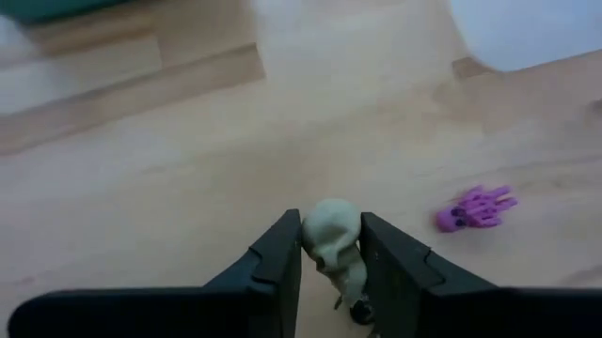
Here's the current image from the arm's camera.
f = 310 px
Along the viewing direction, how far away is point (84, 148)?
155 mm or so.
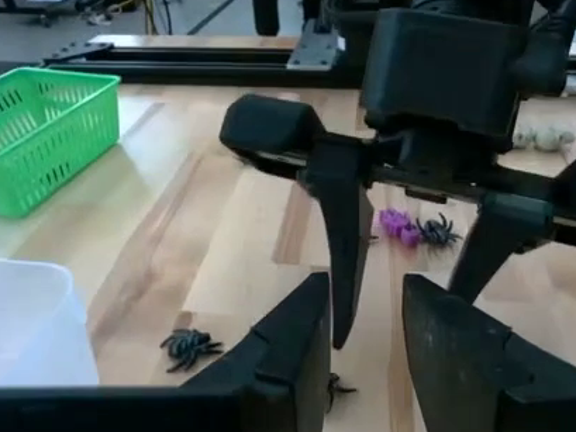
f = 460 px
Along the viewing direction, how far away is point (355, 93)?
489 mm or so.
